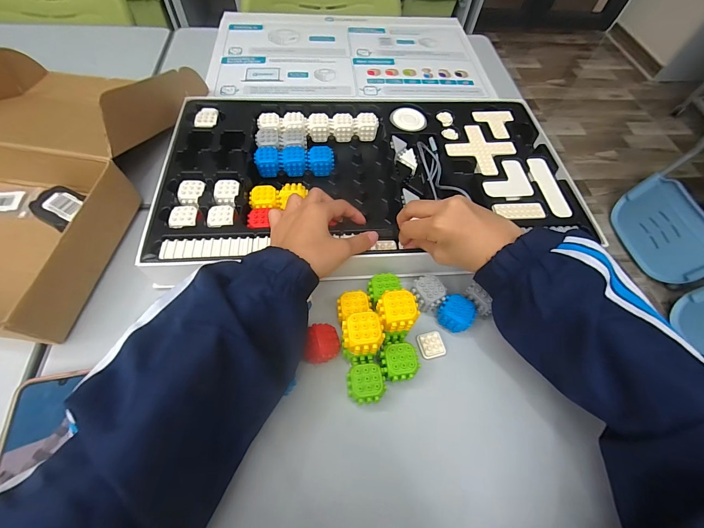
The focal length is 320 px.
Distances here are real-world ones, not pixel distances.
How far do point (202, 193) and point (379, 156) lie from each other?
261 millimetres

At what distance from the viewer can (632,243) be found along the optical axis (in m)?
1.223

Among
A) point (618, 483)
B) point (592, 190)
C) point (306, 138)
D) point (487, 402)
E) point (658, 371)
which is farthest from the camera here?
point (592, 190)

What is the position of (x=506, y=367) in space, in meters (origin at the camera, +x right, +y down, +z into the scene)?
(0.174, 0.116, 0.355)

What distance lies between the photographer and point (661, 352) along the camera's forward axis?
0.228 m

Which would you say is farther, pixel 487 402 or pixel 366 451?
pixel 487 402

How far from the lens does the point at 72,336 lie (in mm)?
347

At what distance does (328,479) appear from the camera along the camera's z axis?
0.296 metres

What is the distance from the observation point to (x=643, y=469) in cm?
23.5

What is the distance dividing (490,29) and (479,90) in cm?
205.4

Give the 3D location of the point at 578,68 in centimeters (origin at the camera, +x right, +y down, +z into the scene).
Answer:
(142.0, -122.4, 197.3)

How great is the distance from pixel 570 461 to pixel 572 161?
1683 millimetres

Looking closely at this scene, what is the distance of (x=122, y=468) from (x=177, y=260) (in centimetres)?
21.2

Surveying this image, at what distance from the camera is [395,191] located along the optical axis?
414 mm

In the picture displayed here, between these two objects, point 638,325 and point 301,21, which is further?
point 301,21

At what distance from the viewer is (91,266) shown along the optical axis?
1.170 feet

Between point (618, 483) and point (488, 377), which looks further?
point (488, 377)

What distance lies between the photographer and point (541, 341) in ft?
0.904

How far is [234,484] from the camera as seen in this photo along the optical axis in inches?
11.11

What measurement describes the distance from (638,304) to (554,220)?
0.178 metres

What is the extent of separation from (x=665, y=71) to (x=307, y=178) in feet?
7.769

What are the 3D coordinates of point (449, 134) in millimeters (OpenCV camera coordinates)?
(148, -197, 480)

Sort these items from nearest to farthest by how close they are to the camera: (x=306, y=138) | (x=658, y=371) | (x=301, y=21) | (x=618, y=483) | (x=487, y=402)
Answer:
(x=658, y=371) < (x=618, y=483) < (x=487, y=402) < (x=306, y=138) < (x=301, y=21)
